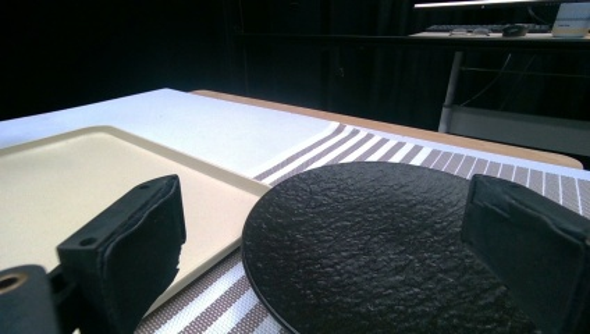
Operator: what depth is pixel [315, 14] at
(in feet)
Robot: 5.1 feet
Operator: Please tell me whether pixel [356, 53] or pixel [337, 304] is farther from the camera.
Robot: pixel [356, 53]
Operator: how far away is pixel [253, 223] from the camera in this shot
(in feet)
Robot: 0.7 feet
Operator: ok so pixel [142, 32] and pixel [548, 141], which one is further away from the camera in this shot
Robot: pixel [548, 141]
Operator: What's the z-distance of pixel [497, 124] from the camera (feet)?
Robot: 4.7 feet
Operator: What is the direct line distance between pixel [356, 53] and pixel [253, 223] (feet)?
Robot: 6.0 feet
